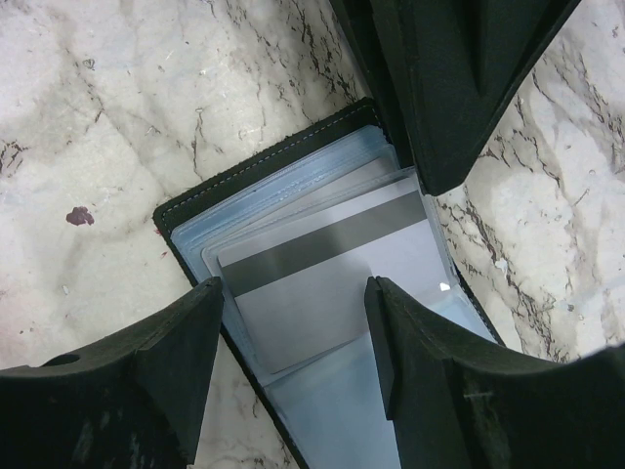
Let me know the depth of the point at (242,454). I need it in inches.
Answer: 6.4
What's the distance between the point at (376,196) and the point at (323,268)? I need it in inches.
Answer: 1.5
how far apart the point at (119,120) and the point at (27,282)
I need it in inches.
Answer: 2.9
